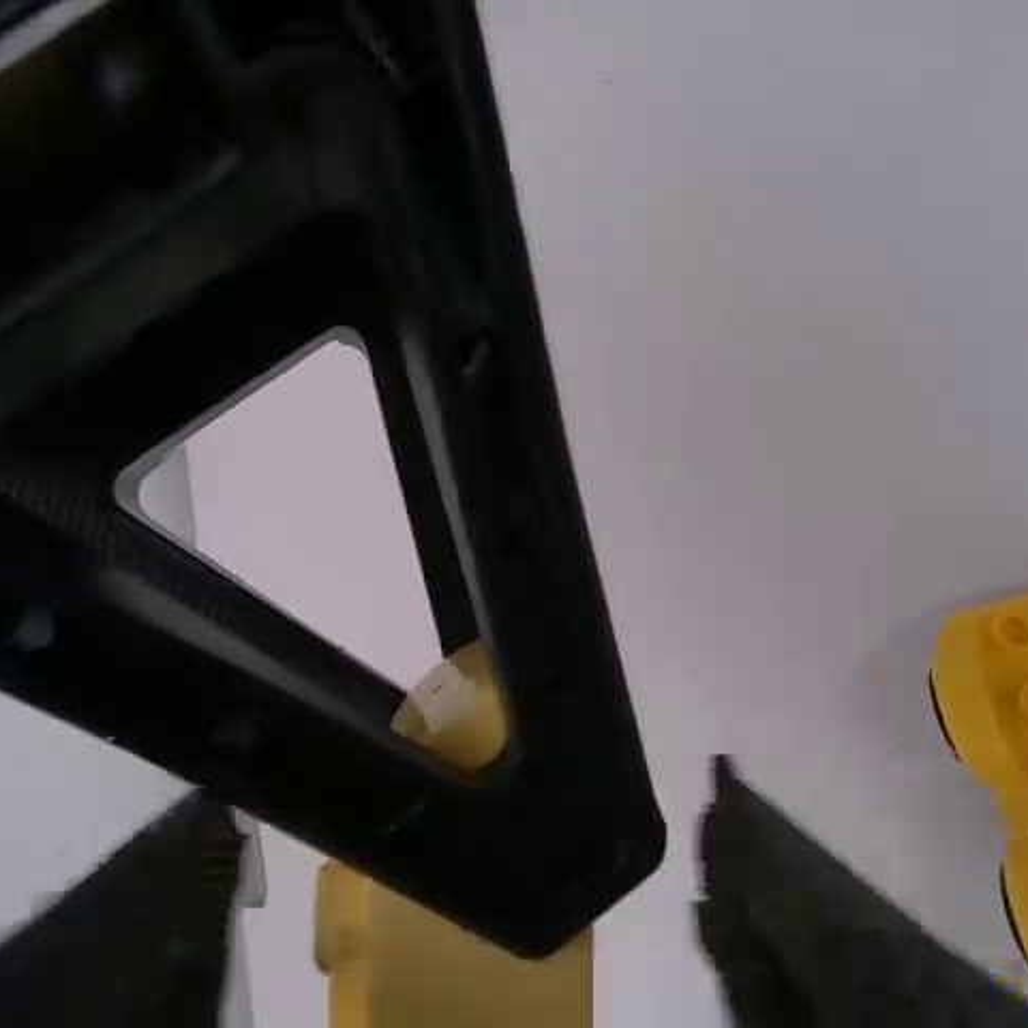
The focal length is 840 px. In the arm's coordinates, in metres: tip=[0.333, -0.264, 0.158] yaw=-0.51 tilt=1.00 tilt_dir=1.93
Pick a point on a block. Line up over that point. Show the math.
Block: pixel (455, 981)
Spot straight below the gripper: (965, 716)
Offset right in the picture ≈ 0.002 m
Offset up in the picture ≈ -0.015 m
Picture right, in the arm's axes = (cos(yaw), sin(yaw)) = (cos(-0.51), sin(-0.51)) = (0.873, -0.488)
Picture up, in the arm's axes = (-sin(yaw), cos(yaw)) = (0.488, 0.873)
Move = offset right × picture right + offset up × picture up = 0.002 × (0.873, -0.488) + (-0.015) × (0.488, 0.873) = (-0.006, -0.014) m
New position = tip + move = (0.333, -0.264) + (-0.006, -0.014) = (0.327, -0.278) m
Distance to move = √((-0.006)² + (-0.014)²) = 0.015 m
Lined up already (within 0.02 m)? 0.015 < 0.02, so yes
